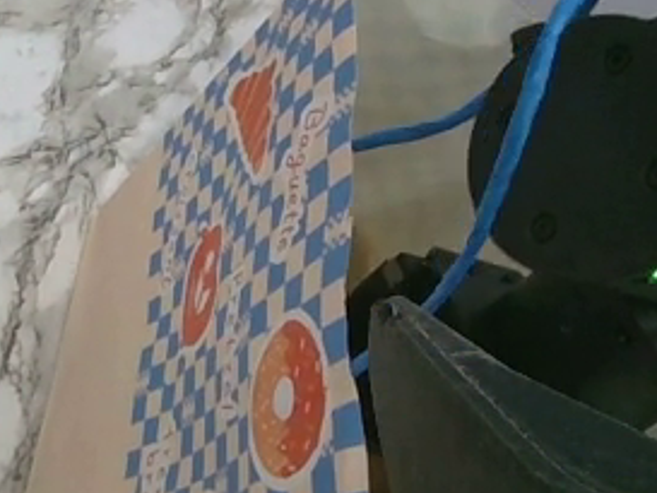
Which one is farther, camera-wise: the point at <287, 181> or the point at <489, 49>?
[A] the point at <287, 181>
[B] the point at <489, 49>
B
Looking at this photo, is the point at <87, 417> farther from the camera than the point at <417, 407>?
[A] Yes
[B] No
A
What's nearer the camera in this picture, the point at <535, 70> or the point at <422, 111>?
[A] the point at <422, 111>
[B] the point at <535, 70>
B
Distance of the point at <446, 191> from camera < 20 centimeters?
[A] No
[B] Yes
A
